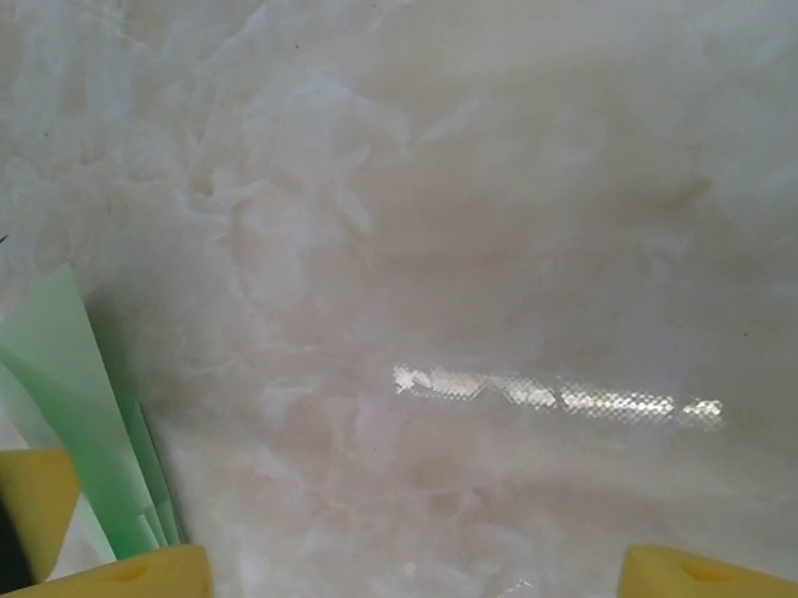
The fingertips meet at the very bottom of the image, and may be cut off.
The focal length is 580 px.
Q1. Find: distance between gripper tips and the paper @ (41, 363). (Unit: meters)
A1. 0.178 metres

